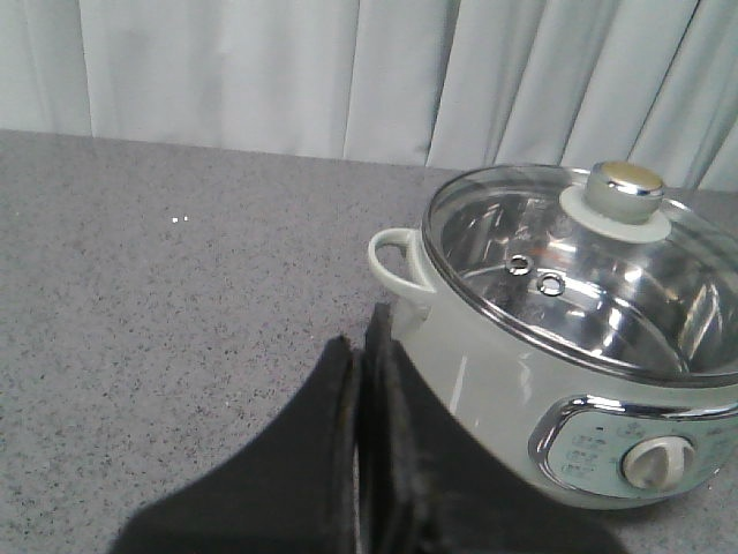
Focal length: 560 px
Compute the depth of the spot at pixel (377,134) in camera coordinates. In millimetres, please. 743 millimetres
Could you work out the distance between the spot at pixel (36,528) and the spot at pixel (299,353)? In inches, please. 8 inches
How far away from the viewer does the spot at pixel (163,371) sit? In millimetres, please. 425 millimetres
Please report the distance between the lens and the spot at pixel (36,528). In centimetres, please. 32 centimetres
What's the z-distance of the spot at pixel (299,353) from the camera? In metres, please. 0.46 metres
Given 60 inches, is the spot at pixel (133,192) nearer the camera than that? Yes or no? yes
